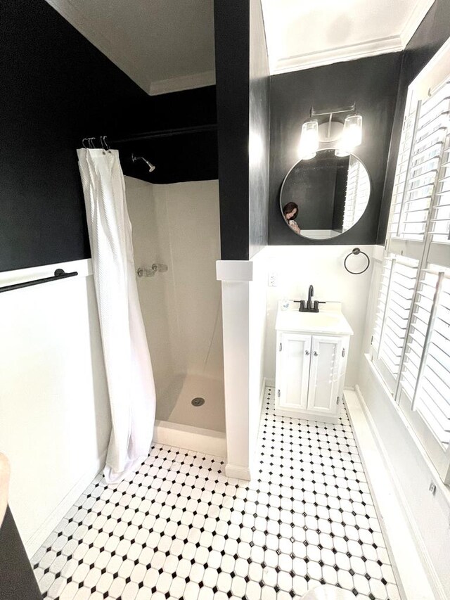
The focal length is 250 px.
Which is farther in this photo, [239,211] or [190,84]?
[190,84]

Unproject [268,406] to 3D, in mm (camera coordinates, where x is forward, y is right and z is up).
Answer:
(2178, 383, -931)

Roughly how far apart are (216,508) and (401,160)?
2.27 meters

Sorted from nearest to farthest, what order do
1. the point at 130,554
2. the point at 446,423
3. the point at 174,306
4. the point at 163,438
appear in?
1. the point at 446,423
2. the point at 130,554
3. the point at 163,438
4. the point at 174,306

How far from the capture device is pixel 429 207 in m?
1.17

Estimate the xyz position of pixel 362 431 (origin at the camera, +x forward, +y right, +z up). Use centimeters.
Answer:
(180, 99, -95)

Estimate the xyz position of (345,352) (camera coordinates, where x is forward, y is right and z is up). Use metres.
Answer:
(1.79, 0.87, -0.37)

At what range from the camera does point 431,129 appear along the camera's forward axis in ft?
3.89

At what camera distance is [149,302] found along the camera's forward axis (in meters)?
2.19

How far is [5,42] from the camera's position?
3.21 feet

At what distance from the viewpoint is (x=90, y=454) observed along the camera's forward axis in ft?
5.04

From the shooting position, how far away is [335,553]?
1181 mm

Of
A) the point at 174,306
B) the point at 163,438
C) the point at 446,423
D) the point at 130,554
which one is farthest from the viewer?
the point at 174,306

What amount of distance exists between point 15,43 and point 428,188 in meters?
1.89

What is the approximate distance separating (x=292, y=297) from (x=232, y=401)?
1083mm

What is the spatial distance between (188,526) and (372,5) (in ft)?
9.53

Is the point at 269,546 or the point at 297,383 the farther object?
the point at 297,383

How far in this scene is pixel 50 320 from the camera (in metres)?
1.21

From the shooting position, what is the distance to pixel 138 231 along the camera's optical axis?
6.53 feet

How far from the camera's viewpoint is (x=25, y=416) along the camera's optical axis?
3.70 feet

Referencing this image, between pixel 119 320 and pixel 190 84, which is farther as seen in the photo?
pixel 190 84

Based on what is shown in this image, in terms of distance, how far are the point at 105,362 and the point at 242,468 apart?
1.06 meters

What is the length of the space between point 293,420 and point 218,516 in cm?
92
